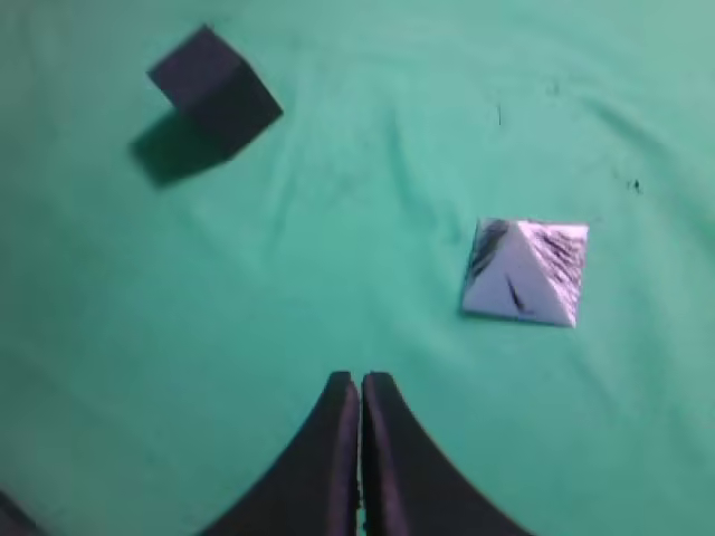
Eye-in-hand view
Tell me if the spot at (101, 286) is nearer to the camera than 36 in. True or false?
true
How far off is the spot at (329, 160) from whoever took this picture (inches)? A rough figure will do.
approx. 15 in
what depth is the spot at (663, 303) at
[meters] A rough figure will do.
approx. 0.28 m
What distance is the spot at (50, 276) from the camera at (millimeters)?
approx. 427 mm
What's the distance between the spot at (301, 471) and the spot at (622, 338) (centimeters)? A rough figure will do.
approx. 24 cm
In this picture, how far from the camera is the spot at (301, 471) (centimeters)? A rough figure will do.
approx. 8 cm
